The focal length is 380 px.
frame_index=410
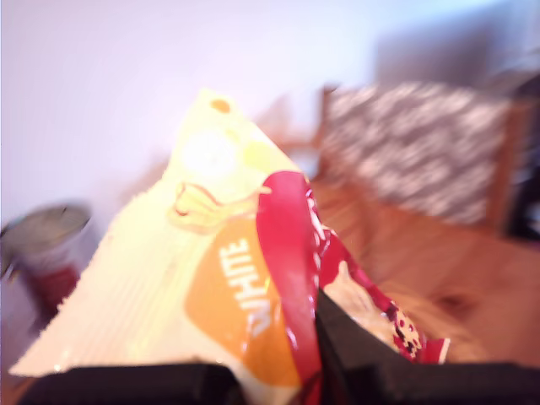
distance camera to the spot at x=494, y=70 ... 131.3 cm
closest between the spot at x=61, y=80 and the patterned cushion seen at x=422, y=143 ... the spot at x=61, y=80
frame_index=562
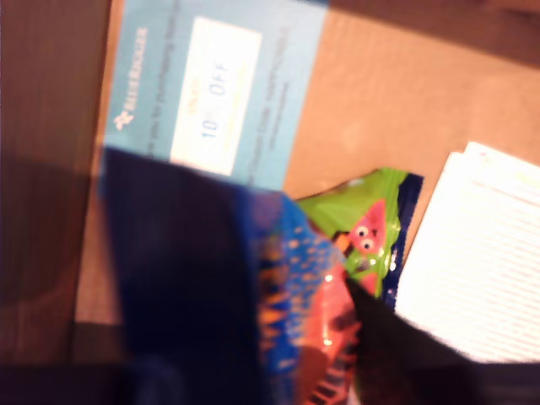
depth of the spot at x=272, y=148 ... 13.5 cm
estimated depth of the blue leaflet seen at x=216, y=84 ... 12.8 cm
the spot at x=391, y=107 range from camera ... 13.6 cm
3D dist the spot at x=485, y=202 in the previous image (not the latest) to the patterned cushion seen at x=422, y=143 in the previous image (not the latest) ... 11.7 cm
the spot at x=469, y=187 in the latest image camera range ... 14.6 cm
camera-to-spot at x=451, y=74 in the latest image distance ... 13.6 cm
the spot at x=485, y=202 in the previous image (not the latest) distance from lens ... 51.2 cm
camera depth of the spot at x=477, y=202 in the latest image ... 14.7 cm
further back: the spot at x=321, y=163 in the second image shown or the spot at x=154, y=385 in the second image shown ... the spot at x=321, y=163 in the second image shown
